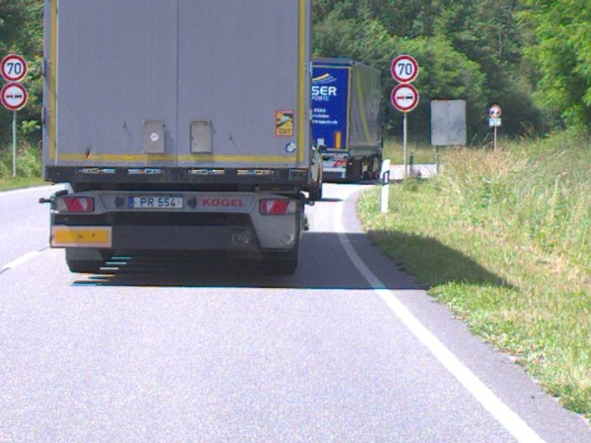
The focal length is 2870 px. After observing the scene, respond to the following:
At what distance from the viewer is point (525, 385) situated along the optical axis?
1715cm

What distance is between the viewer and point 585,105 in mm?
73727

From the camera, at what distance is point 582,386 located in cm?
1637

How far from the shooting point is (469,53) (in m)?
77.3

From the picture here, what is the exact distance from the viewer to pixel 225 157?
26.5 meters

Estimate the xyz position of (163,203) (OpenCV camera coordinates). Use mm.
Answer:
(-1214, -161, 26556)

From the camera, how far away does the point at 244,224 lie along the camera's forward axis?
91.1ft

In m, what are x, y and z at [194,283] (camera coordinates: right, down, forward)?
(-0.96, 0.59, 27.42)

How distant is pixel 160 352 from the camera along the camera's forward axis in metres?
19.2

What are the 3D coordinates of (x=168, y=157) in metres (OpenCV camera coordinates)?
(-1.16, -0.59, 26.46)

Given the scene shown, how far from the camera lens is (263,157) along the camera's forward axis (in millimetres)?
26463

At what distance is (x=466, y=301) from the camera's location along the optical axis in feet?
83.2
